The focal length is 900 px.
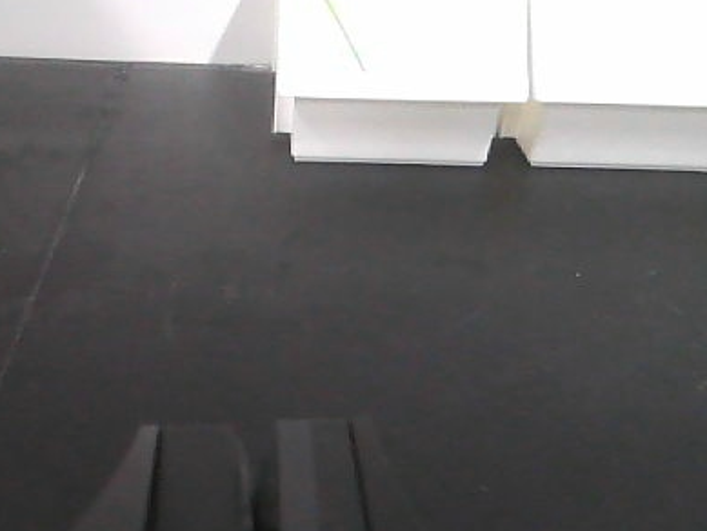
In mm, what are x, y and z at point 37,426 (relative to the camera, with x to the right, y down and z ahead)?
(-127, 65, 352)

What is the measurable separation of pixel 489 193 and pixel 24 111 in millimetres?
337

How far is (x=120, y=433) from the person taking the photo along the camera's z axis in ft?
1.16

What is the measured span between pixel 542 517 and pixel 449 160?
31.3 centimetres

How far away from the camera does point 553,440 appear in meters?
0.38

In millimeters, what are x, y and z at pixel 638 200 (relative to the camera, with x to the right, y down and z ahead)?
(174, -40, 579)

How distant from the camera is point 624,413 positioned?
0.40 metres

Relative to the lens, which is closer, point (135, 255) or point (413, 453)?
point (413, 453)

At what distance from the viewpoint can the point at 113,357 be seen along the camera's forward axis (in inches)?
15.59

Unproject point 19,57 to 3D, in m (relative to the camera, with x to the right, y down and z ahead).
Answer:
(-0.285, -0.179, 0.745)

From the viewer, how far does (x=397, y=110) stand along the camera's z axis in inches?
22.78

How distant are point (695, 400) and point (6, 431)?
29.1 cm

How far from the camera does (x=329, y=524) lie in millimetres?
90

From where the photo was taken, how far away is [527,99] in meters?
0.59

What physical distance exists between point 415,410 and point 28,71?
19.23 inches

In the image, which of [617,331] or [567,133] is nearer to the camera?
[617,331]

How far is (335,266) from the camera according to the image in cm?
48.2

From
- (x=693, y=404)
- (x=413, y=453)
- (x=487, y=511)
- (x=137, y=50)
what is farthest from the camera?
(x=137, y=50)

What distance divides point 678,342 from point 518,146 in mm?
232

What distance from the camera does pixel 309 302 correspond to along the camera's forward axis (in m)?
0.45

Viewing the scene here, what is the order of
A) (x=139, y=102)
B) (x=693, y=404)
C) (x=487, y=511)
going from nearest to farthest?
1. (x=487, y=511)
2. (x=693, y=404)
3. (x=139, y=102)

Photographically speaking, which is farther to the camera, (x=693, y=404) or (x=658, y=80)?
(x=658, y=80)

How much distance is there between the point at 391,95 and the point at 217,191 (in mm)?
122
